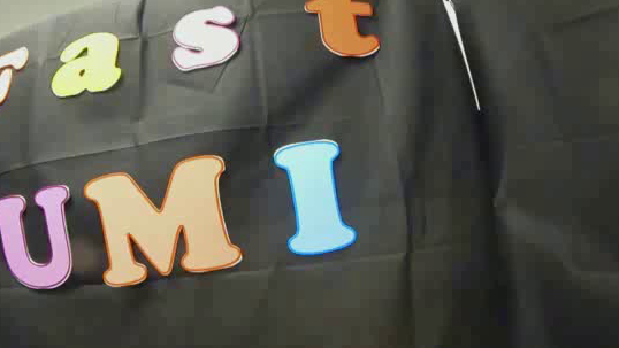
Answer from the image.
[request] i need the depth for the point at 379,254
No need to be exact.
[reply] About 36 in.
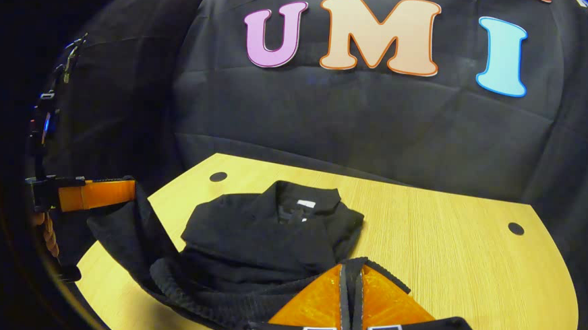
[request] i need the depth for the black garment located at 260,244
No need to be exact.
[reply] About 13 in.
